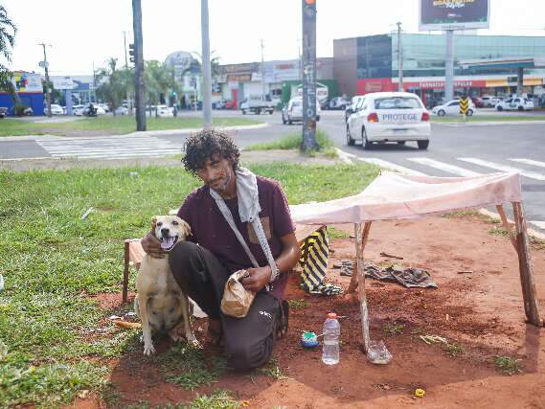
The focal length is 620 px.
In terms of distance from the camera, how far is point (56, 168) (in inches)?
530

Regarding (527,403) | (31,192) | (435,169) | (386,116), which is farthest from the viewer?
(386,116)

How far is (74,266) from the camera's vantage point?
575 cm

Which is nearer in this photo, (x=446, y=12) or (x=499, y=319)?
(x=499, y=319)

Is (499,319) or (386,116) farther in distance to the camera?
(386,116)

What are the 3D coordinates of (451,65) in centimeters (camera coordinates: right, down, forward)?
(1497, -1161, 5208)

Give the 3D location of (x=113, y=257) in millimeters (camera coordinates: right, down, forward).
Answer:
(-1570, 520, 6157)

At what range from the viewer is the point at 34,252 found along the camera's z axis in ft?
20.5

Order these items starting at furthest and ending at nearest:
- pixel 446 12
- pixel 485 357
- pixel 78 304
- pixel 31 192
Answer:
pixel 446 12 > pixel 31 192 > pixel 78 304 > pixel 485 357

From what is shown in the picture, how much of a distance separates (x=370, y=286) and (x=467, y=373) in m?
1.75

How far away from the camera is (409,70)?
7642cm

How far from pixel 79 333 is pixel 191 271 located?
1.13m

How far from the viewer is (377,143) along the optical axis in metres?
19.4

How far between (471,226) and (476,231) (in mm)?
263

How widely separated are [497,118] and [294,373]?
37489mm

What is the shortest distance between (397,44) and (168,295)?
76181 mm

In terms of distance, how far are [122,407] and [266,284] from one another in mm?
1133

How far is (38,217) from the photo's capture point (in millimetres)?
7764

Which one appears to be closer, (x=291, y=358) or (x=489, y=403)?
(x=489, y=403)

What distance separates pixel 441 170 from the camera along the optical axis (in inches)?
514

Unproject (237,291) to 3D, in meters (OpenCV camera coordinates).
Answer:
(-0.20, 0.50, 3.60)

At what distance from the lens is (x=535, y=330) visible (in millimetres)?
4194

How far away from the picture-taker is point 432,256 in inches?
247
